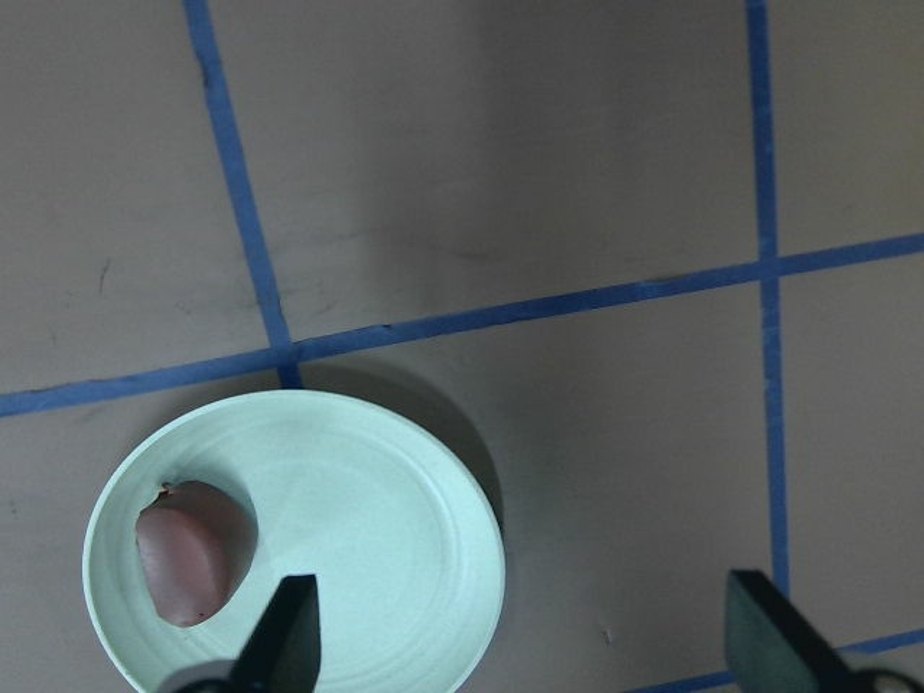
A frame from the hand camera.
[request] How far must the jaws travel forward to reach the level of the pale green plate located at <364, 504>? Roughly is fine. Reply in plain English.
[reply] The pale green plate located at <364, 504> lies ahead of the gripper tips, along the gripper axis, by 0.18 metres.
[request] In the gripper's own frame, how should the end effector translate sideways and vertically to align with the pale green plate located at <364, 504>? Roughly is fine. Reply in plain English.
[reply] The alignment correction needed for the pale green plate located at <364, 504> in the tool frame is 0.06 metres left and 0.04 metres down.
